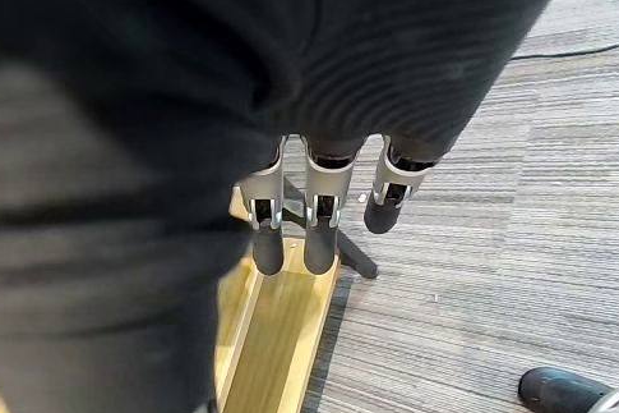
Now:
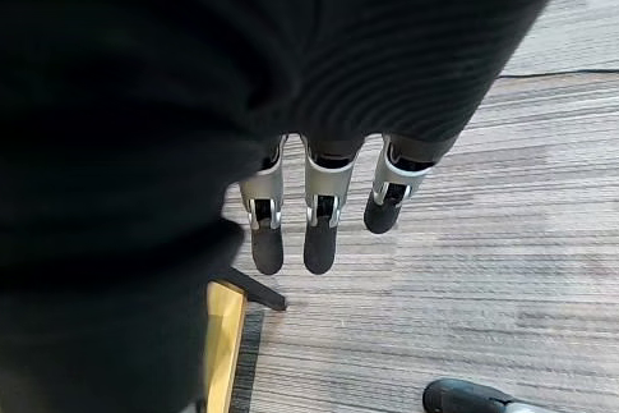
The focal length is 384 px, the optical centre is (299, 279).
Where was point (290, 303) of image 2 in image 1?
[381, 272]
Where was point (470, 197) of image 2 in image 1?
[606, 173]
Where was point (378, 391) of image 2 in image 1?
[467, 372]
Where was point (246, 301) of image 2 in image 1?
[340, 263]
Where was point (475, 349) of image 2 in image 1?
[588, 341]
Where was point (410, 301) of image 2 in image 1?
[517, 281]
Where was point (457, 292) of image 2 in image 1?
[575, 277]
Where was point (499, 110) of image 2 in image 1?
out of view
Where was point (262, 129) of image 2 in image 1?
on the gripper
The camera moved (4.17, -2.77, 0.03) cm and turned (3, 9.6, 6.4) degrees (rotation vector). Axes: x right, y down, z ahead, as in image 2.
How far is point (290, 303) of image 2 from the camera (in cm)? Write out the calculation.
Same point in image 1: (381, 272)
Lens distortion: small
With the camera's turn undone = (381, 272) rotated by (-3, -9.6, -6.4) degrees = (315, 287)
Parallax in x = 315 − 290 = 25 px
Pixels from centre = 315 − 299 = 16 px
Depth = (focal length × move right − pixels from centre × move ahead) ÷ parallax = (384 × 4.17 − 16 × 0.03) ÷ 25 = (1601.28 − 0.48) ÷ 25 = 1600.8 ÷ 25 = 64.0 cm
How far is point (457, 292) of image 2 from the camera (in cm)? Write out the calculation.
Same point in image 1: (575, 277)
Lens distortion: small
With the camera's turn undone = (575, 277) rotated by (-3, -9.6, -6.4) degrees = (486, 272)
Parallax in x = 486 − 457 = 29 px
Pixels from centre = 486 − 299 = 187 px
Depth = (focal length × move right − pixels from centre × move ahead) ÷ parallax = (384 × 4.17 − 187 × 0.03) ÷ 29 = (1601.28 − 5.61) ÷ 29 = 1595.67 ÷ 29 = 55.0 cm
